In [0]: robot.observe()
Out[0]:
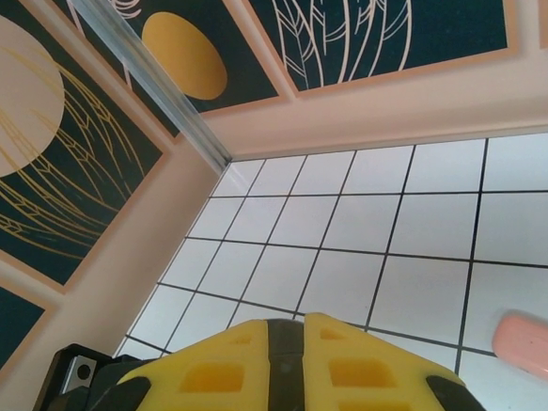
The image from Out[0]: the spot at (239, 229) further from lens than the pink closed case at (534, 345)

yes

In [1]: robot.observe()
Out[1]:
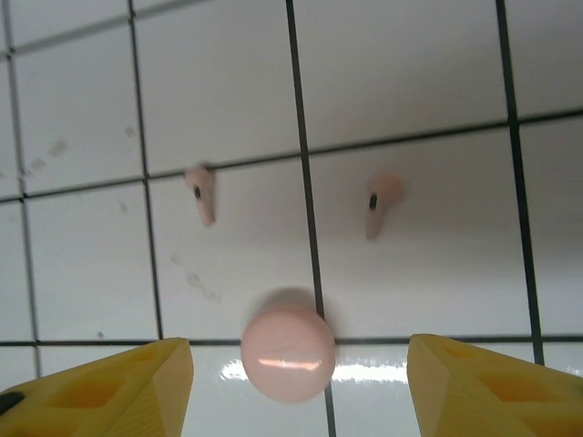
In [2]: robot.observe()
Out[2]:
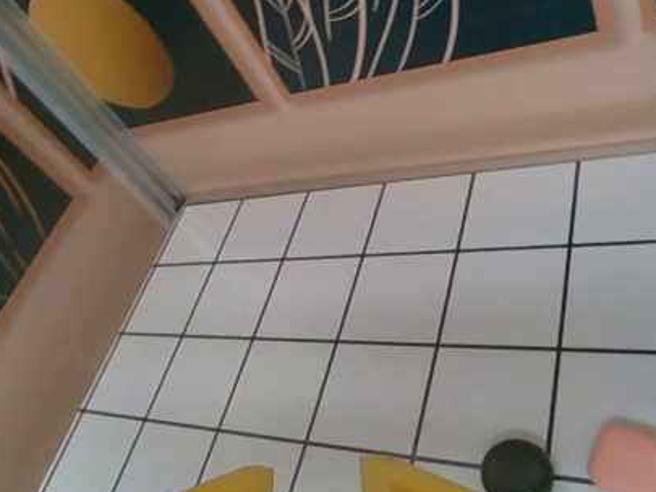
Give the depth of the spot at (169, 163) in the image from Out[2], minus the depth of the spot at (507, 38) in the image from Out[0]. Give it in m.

0.437 meters

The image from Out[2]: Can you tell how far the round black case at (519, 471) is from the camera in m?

about 0.437 meters

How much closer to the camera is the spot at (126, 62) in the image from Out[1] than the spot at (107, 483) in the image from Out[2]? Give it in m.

0.401 meters

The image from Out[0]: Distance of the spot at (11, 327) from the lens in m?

about 0.561 meters

